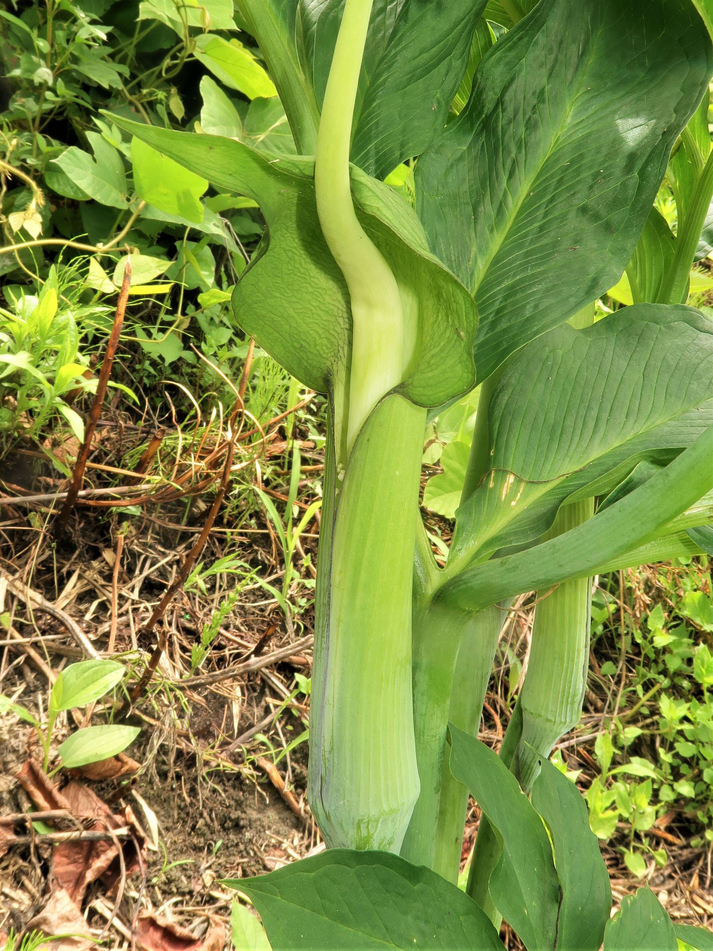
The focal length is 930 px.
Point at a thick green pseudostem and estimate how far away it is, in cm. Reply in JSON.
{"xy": [370, 642], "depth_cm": 16.1}
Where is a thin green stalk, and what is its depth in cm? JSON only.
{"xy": [556, 659], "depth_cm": 19.9}
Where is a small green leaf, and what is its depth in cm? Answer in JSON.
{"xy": [167, 183], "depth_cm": 27.9}
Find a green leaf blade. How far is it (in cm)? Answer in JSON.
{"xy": [95, 744], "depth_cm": 25.3}
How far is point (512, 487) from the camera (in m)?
0.184
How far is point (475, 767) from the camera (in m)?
0.176
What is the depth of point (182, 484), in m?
0.320
